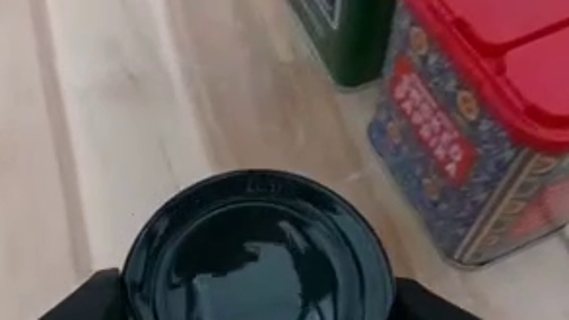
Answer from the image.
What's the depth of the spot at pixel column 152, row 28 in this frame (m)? about 0.26 m
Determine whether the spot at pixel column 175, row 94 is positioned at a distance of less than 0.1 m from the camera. no
